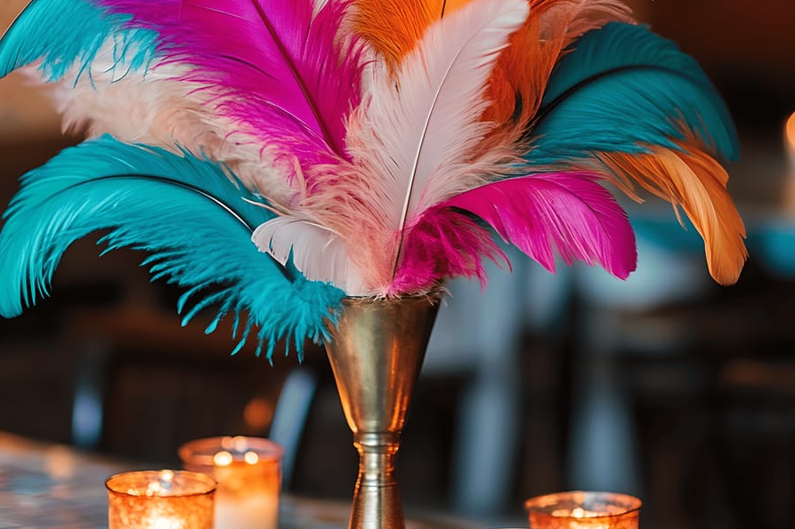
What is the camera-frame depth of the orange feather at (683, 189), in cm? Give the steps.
Edge pixels: (600, 153), (734, 282)
Physical size parallel to the image plane ≈ 8.9 cm
Size in the image = √((734 - 600)² + (282 - 153)²) = 186 px
Focal length ≈ 3350 px
Depth = focal length · physical size / size in the image = 3350 · 8.9 / 186 = 160.3 cm
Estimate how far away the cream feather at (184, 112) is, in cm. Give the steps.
Edge pixels: (48, 90), (286, 177)
Physical size parallel to the image plane ≈ 12.4 cm
Size in the image = √((286 - 48)² + (177 - 90)²) = 253 px
Depth = focal length · physical size / size in the image = 3350 · 12.4 / 253 = 164.2 cm
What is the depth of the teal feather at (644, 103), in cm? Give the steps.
Edge pixels: (525, 156), (739, 150)
Physical size parallel to the image plane ≈ 10.3 cm
Size in the image = √((739 - 525)² + (156 - 150)²) = 214 px
Depth = focal length · physical size / size in the image = 3350 · 10.3 / 214 = 161.2 cm
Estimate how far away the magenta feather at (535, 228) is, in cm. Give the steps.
Edge pixels: (488, 184), (627, 277)
Physical size parallel to the image plane ≈ 7.8 cm
Size in the image = √((627 - 488)² + (277 - 184)²) = 167 px
Depth = focal length · physical size / size in the image = 3350 · 7.8 / 167 = 156.5 cm
